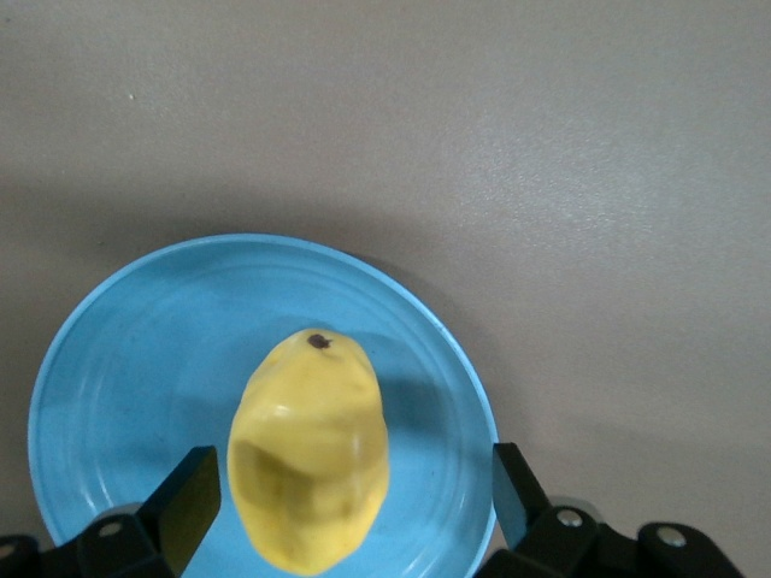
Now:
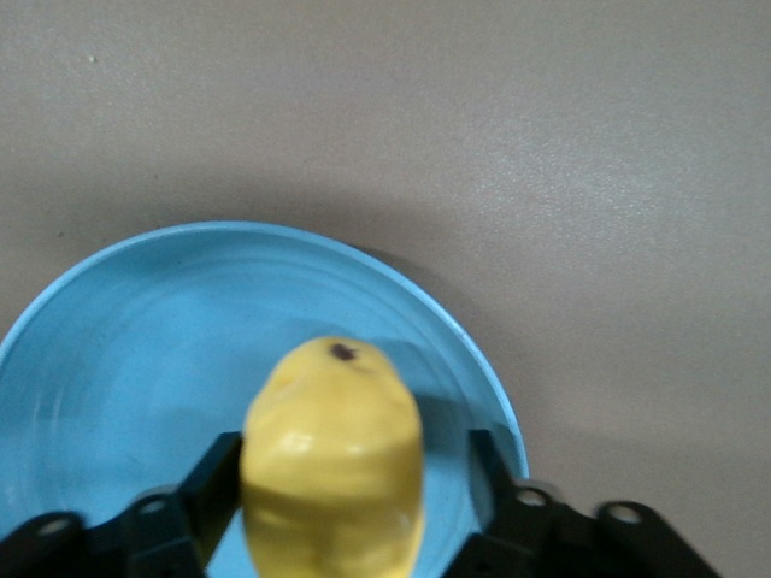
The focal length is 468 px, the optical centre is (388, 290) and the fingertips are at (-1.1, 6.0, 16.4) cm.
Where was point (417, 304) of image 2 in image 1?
[404, 302]
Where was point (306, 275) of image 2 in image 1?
[310, 278]
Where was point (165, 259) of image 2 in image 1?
[189, 265]
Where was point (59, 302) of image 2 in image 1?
[101, 303]
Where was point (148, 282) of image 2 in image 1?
[175, 285]
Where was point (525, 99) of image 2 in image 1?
[497, 130]
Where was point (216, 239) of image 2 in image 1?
[232, 248]
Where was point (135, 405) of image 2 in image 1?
[163, 391]
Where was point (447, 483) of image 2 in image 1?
[433, 460]
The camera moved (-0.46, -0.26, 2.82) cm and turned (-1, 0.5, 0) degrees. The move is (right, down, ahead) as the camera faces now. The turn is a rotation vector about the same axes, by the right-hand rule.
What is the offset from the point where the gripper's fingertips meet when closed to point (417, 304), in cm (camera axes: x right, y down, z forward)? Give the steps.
Same point in image 1: (404, 302)
Lens distortion: small
Without the rotation = (404, 302) rotated by (1, -0.5, 0) degrees = (400, 294)
Disparity in x = 400 − 417 = -17 px
Pixels from centre = 400 − 388 = 12 px
Depth = (focal length × move right − pixels from centre × move ahead) / disparity = (468 × (-0.46) − 12 × 2.82) / (-17) = (-215.28 − 33.84) / (-17) = -249.12 / (-17) = 14.7 cm
Right of the camera = (x − centre x) × depth / focal length = (417 − 388) × 14.7 / 468 = 0.9 cm
Down from the camera = (y − centre y) × depth / focal length = (304 − 290) × 14.7 / 468 = 0.4 cm
Offset = (right, down, depth) − fingertips = (0.9, 0.4, 14.7) − (-1.1, 6.0, 16.4) = (2.0, -5.6, -1.7) cm
Between the fingers? no
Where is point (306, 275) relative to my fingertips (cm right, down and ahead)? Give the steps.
Same point in image 1: (310, 278)
Lens distortion: small
Without the rotation = (310, 278) rotated by (1, -0.5, 0) degrees = (306, 270)
Disparity in y = 270 − 275 = -5 px, too small to triangulate
Depth ≈ 16.0 cm
Right of the camera = (x − centre x) × depth / focal length = (306 − 388) × 16.0 / 468 = -2.8 cm
Down from the camera = (y − centre y) × depth / focal length = (275 − 290) × 16.0 / 468 = -0.5 cm
Offset = (right, down, depth) − fingertips = (-2.8, -0.5, 16.0) − (-1.1, 6.0, 16.4) = (-1.7, -6.5, -0.4) cm
Between the fingers? no
